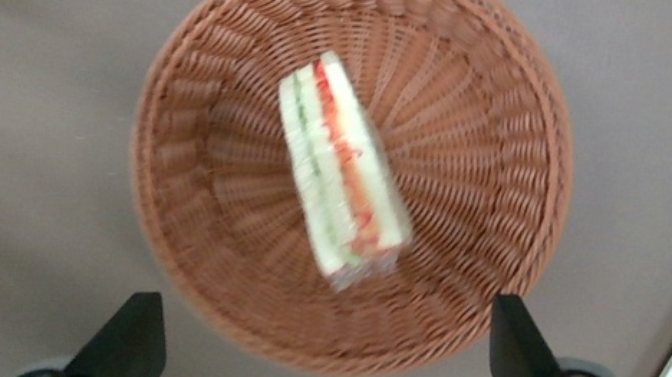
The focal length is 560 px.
Prompt: Suppose a camera move to centre the round reddish-brown basket near (204, 146) is too large. Which side of centre will the round reddish-brown basket near (204, 146) end up on, right or left?
Response: right

Prompt: Imagine wiping the image blank with a sideways stroke beginning at the left border. Does the round reddish-brown basket near (204, 146) vanish ahead of the centre point?
Response: yes

